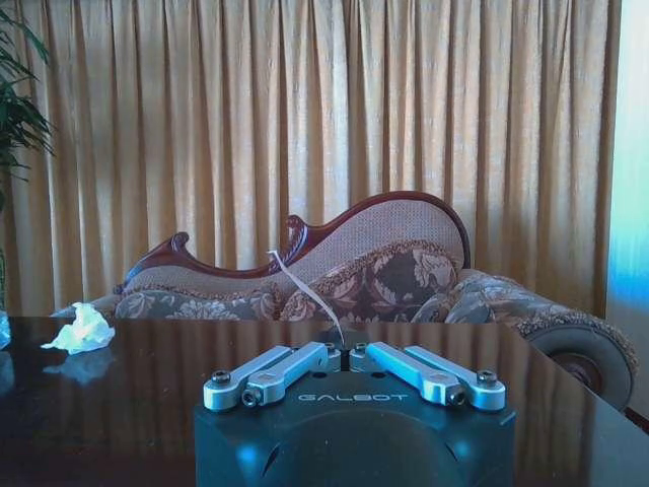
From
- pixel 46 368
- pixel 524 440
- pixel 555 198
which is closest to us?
pixel 524 440

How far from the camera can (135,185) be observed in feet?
8.096

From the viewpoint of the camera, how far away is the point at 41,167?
8.113 feet

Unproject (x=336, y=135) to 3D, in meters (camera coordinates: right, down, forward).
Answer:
(0.092, -0.645, 2.306)

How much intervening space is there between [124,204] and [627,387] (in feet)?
8.448

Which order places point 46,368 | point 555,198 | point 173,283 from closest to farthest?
point 46,368, point 173,283, point 555,198

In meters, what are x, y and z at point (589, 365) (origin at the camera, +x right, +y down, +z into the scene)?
(0.668, 0.296, 0.976)

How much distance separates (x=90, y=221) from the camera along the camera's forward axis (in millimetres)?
2491

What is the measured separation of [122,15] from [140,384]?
264.0 cm

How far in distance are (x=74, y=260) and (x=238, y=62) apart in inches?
63.59

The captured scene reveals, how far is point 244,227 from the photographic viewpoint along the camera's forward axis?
95.60 inches

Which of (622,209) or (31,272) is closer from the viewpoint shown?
(622,209)

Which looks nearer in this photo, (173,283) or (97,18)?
(173,283)

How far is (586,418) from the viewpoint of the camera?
38.3cm

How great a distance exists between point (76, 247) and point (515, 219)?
2728 millimetres

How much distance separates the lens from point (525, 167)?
2313 millimetres

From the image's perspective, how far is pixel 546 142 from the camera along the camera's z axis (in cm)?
229.9

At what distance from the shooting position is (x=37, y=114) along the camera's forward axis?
201.7 centimetres

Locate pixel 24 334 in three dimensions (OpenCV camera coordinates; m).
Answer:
(-0.474, 0.141, 0.630)

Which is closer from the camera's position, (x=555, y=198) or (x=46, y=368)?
(x=46, y=368)

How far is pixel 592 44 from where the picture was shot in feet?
7.300

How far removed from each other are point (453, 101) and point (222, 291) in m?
1.698

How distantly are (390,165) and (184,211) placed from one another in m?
1.298
